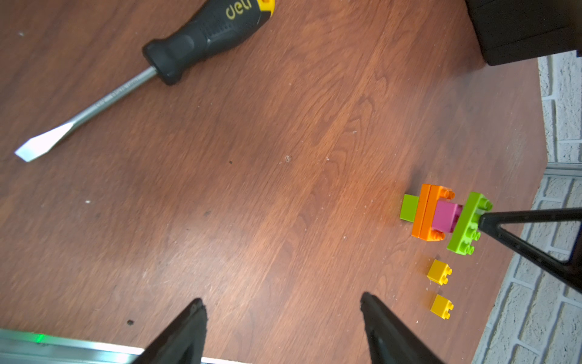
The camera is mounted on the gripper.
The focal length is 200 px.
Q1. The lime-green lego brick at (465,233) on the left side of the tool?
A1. No.

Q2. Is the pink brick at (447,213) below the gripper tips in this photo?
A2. No.

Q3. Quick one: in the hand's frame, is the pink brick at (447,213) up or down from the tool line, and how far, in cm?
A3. It's 4.6cm down.

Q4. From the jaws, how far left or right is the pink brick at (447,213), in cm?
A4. Roughly 19.0cm to the right.

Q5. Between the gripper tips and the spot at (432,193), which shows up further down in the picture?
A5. The gripper tips are further down in the picture.

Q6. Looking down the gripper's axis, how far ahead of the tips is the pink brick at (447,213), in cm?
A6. Roughly 13.9cm ahead of the tips.

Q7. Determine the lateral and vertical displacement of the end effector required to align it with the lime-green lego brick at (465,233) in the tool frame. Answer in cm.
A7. It's 20.4cm to the right and 6.0cm down.

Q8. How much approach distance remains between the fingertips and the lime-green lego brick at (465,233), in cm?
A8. Something like 12.3cm.

